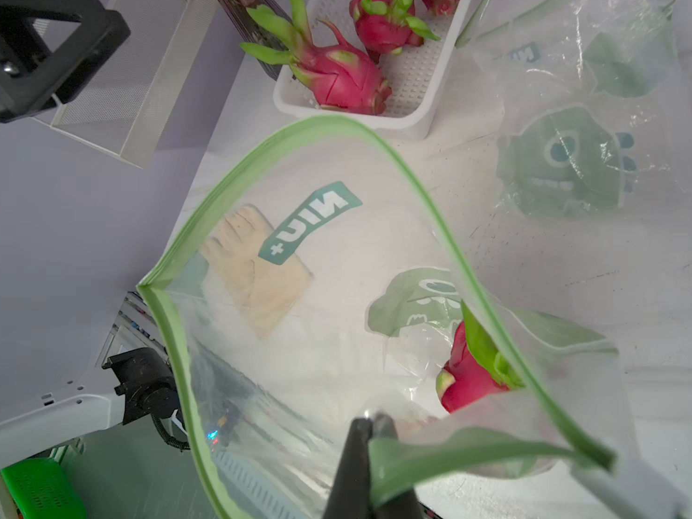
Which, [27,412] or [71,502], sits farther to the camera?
[71,502]

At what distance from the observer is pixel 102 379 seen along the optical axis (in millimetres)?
439

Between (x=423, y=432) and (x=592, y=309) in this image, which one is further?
(x=592, y=309)

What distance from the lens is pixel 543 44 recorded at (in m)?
0.42

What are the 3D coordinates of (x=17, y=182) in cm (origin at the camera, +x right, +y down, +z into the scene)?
(-53.5, -11.8, 55.3)

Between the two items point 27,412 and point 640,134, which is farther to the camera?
point 27,412

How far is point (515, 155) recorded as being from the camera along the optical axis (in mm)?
409

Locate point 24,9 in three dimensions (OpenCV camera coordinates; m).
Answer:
(-0.192, -0.140, 0.201)

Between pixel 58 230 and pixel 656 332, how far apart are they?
3.001 ft

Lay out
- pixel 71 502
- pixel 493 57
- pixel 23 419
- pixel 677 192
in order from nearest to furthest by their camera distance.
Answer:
1. pixel 677 192
2. pixel 23 419
3. pixel 493 57
4. pixel 71 502

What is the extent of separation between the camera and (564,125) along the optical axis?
15.21 inches

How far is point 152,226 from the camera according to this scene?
74.1 centimetres

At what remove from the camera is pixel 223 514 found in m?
0.10

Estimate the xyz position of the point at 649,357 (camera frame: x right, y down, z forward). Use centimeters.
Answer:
(31.7, 9.5, 30.4)

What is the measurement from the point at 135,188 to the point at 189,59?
0.917 ft

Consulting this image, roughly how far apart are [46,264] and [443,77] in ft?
2.45

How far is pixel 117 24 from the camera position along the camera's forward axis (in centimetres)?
25.0

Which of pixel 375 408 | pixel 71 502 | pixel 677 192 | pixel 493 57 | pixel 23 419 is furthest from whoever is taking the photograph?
pixel 71 502

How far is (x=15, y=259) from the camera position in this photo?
587 mm

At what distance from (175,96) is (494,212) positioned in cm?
55.3

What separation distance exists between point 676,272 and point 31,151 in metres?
0.91

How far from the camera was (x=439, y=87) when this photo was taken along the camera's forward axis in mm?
388

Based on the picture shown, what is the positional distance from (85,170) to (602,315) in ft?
2.76
